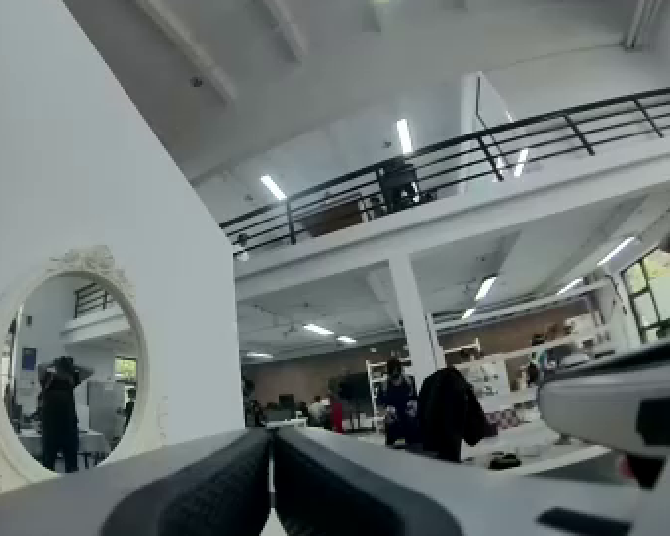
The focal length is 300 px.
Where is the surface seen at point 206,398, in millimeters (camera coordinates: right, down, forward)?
(-511, 544, 1078)

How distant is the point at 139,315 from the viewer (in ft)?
2.733

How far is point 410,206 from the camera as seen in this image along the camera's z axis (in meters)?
3.600

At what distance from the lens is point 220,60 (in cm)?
388.0

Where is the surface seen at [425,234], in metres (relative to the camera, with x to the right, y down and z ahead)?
(0.972, -0.356, 3.208)

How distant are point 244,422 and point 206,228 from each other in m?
1.034

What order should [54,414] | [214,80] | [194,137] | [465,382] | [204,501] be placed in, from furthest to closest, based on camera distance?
[194,137], [214,80], [465,382], [54,414], [204,501]

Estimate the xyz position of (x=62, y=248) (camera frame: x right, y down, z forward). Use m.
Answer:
(-0.743, -0.063, 0.605)

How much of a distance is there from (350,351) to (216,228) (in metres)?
6.134

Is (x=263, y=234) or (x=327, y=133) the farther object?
(x=327, y=133)

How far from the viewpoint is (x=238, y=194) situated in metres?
5.632

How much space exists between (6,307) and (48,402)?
0.275 metres

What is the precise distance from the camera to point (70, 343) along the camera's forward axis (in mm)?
611

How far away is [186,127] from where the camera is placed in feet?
15.085

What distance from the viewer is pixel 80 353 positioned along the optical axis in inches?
24.97

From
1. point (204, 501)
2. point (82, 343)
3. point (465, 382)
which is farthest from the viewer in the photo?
point (465, 382)

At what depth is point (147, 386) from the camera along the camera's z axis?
30.73 inches

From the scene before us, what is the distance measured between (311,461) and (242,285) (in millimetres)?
3807

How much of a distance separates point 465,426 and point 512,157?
11.240 feet

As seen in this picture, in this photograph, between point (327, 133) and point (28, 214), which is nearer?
point (28, 214)

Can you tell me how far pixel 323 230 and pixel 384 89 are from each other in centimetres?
255.4

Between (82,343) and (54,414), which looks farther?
(82,343)

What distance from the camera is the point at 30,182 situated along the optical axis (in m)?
0.536
